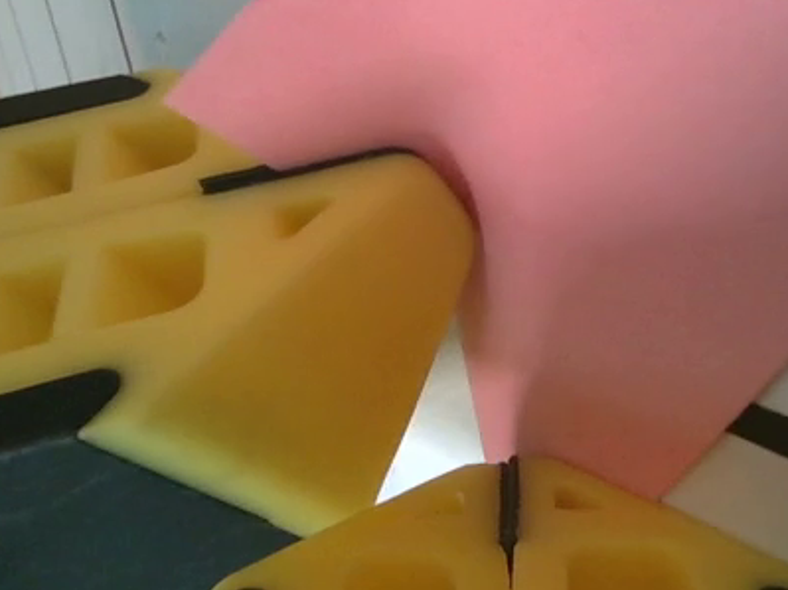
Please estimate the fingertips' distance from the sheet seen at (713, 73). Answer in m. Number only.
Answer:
0.060
